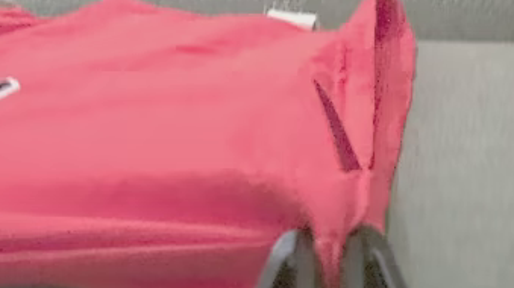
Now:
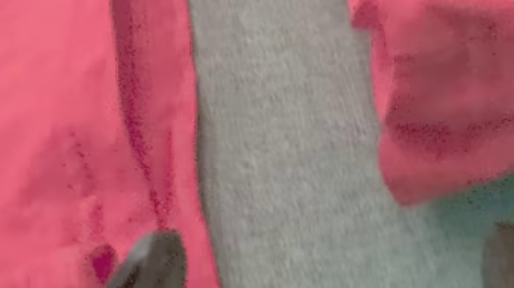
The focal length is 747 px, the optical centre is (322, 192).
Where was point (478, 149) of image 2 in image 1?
out of view
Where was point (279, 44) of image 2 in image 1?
out of view
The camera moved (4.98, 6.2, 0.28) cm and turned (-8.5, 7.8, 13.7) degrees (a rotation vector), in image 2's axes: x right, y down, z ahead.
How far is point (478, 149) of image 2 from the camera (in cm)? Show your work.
In image 1: out of view, so can't triangulate
Depth by eye ≈ 13.1 cm
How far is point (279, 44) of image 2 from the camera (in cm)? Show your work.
In image 1: out of view, so can't triangulate
Depth by eye ≈ 19.2 cm
